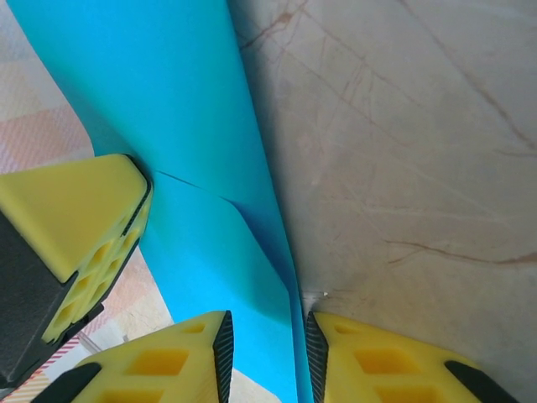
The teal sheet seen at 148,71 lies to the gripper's left.
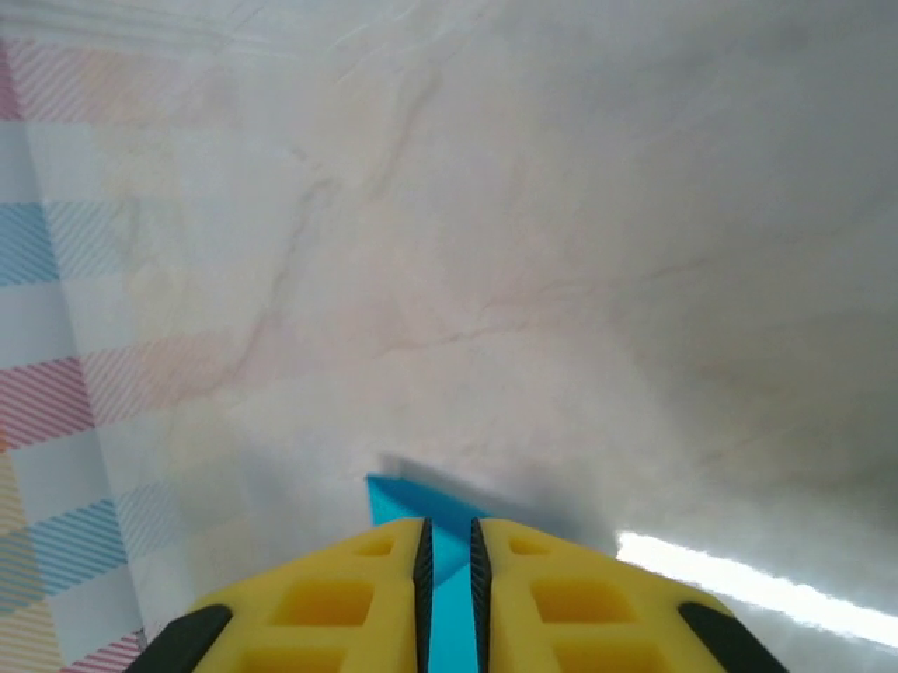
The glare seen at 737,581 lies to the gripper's right.
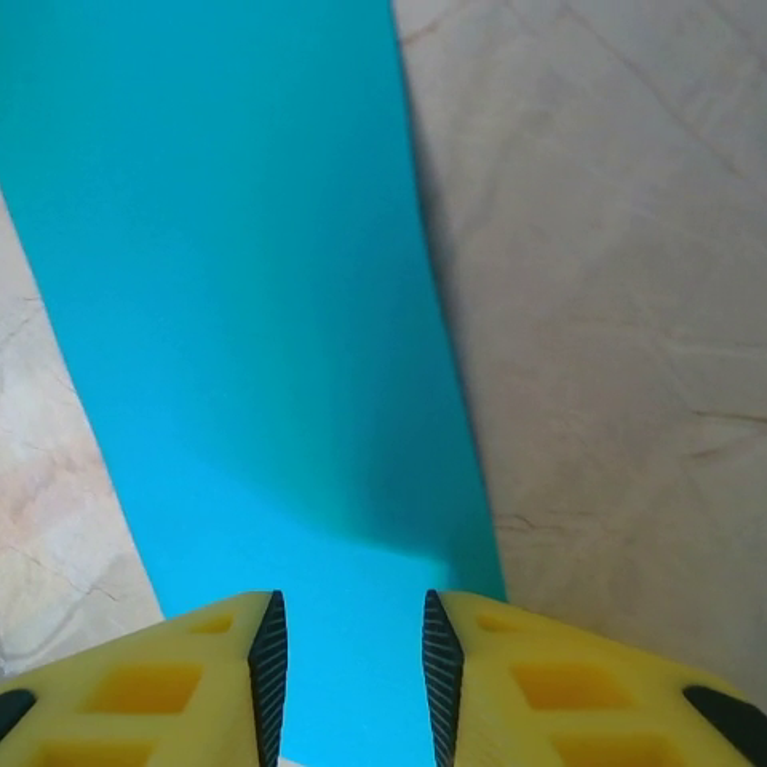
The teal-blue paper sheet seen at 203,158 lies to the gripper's left.
